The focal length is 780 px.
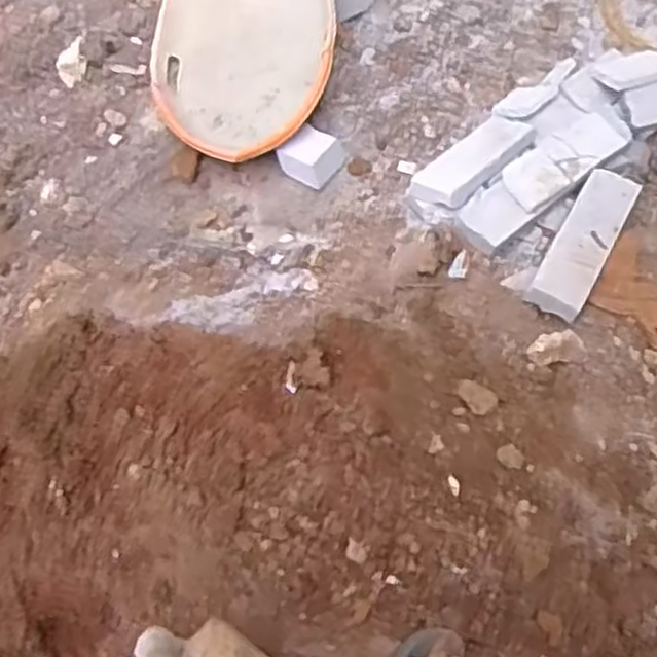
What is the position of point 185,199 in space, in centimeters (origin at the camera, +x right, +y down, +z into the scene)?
(-30.5, -27.9, 169.8)

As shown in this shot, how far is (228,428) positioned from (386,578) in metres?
0.390

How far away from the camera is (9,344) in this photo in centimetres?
152.6

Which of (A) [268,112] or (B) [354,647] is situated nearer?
(B) [354,647]

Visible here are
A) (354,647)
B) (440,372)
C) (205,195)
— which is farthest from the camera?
(205,195)

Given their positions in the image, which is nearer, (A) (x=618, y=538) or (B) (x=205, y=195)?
(A) (x=618, y=538)

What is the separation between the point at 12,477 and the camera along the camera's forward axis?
146.0 centimetres

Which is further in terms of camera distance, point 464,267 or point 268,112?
point 268,112

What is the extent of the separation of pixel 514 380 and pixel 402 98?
688 millimetres

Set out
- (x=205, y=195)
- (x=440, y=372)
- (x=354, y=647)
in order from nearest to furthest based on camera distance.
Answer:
(x=354, y=647)
(x=440, y=372)
(x=205, y=195)

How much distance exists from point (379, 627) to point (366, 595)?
5.7cm

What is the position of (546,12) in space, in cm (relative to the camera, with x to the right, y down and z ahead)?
(50.6, -73.2, 176.6)

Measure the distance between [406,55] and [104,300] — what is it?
2.840 feet

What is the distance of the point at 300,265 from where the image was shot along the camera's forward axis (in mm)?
1639

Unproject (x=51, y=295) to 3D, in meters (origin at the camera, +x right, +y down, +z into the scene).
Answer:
(-0.544, -0.067, 1.580)

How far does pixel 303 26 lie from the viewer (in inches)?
65.51

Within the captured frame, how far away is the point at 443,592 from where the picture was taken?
1.398 metres

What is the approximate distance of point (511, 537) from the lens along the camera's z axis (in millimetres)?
1448

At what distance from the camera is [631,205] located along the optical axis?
1.483 meters

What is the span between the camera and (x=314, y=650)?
54.71 inches

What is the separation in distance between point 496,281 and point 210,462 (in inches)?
25.01

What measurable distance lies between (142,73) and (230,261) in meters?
0.482

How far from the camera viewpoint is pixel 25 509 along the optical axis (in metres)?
1.448
